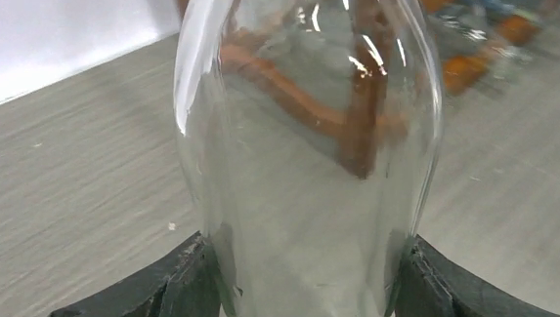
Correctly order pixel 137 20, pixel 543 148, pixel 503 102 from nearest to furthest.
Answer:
pixel 543 148, pixel 503 102, pixel 137 20

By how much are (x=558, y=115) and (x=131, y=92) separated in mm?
380

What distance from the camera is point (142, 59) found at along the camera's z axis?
16.91 inches

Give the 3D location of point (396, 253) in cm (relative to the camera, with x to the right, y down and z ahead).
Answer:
(3.5, 2.8, 12.3)

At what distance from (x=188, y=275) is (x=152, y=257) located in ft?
0.635

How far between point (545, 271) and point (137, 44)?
42.6 centimetres

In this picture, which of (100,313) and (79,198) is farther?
(79,198)

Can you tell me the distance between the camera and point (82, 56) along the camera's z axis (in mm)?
437

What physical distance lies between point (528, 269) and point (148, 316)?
0.857 feet

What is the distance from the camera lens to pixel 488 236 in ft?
0.899

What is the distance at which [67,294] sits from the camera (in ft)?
0.867

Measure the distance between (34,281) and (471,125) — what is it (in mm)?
342

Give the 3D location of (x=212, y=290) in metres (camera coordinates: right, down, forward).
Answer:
(-0.019, 0.038, 0.121)

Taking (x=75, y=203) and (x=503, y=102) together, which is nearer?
(x=75, y=203)

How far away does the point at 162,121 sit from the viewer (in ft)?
1.205

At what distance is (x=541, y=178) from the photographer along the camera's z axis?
30.5 cm

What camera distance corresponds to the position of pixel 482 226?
280mm

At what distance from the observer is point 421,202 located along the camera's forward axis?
0.285 m

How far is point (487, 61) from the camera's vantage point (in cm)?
35.4

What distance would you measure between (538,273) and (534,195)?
0.219 feet

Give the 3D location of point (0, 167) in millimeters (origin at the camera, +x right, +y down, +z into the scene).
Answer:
(-214, 7, 341)

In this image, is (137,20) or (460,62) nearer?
(460,62)

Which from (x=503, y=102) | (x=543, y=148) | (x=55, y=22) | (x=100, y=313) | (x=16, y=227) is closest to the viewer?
(x=100, y=313)
